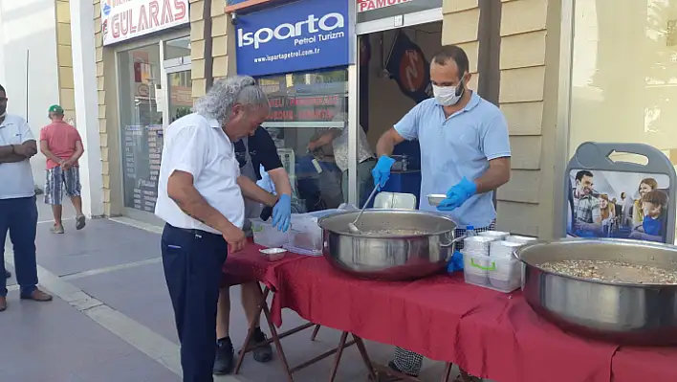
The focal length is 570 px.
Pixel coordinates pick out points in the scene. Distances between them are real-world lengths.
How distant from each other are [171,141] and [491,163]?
1396 mm

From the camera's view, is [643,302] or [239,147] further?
[239,147]

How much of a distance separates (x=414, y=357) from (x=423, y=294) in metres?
1.09

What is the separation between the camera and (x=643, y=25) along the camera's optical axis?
12.6 ft

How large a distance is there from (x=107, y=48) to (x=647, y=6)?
7154 mm

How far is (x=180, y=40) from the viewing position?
725cm

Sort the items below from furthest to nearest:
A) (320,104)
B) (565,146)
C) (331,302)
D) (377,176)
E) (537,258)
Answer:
(320,104), (565,146), (377,176), (331,302), (537,258)

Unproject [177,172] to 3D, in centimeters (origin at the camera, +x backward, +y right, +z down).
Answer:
(-223, -63, -7)

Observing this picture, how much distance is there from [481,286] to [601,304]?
645 mm

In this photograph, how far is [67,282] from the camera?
5098mm

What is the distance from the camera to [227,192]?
2.41m

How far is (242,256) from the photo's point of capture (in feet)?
9.22

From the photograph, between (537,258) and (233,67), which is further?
(233,67)

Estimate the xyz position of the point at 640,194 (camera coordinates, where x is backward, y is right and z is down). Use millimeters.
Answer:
(-2662, 1415, 18)

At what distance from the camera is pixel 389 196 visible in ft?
10.5

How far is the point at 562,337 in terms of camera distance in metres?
1.59

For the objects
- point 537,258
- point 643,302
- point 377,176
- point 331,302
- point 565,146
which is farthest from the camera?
point 565,146

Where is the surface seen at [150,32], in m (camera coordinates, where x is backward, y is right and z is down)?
(-7.34, -2.43, -2.05)

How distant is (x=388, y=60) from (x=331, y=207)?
6.00 feet

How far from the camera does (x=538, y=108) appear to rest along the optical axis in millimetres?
3617

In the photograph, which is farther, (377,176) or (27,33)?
(27,33)

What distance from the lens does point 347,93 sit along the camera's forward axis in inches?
200

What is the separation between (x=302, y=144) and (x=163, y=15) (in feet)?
9.12
